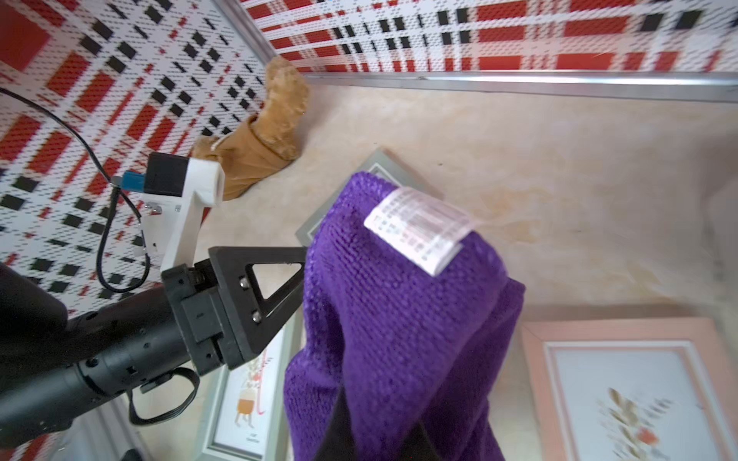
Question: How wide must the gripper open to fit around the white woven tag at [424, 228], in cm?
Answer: About 2.3 cm across.

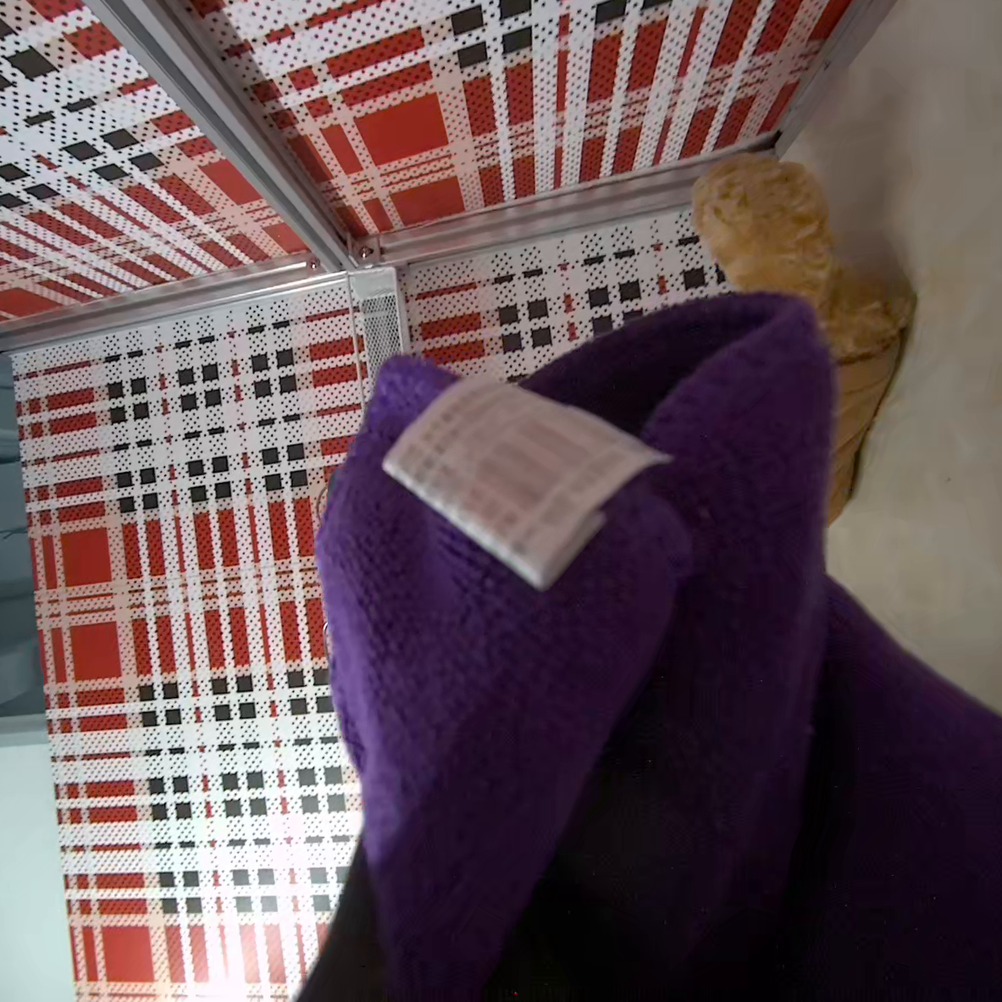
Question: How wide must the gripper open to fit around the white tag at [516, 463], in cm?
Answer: About 2.7 cm across.

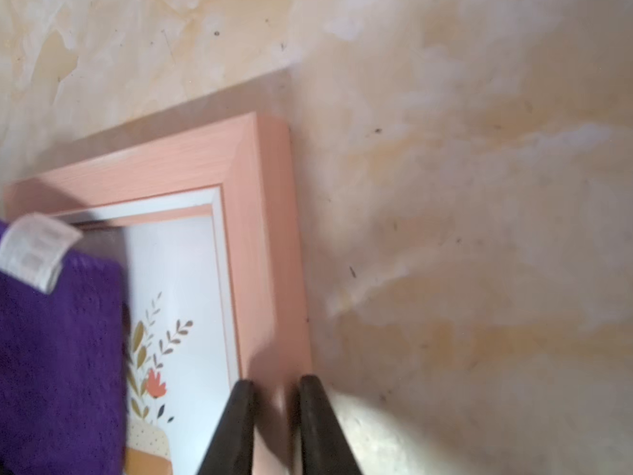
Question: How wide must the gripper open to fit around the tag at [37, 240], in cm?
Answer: About 2.3 cm across.

